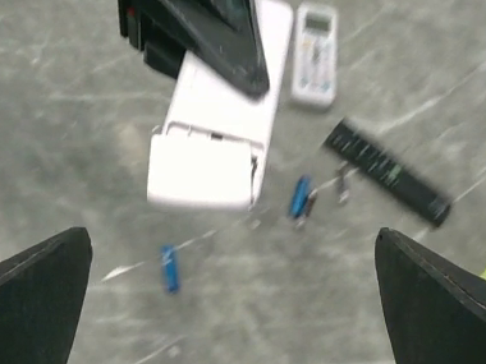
If the column index for the remote control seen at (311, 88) were accidentally copied from the blue battery seen at (169, 254), would it be too small or too large, with columns numbered left to right?
Too small
Suppose a coordinate system puts the black remote at a higher x than the blue battery seen at (169, 254). Toward which image side, left or right, does x increase?
Right
Trimming the image upward from its lower edge, which of the black remote or the remote control is the last to be trimmed off?
The remote control
Compared with the right side of the image, does the left side show less or more of the black remote?
Less
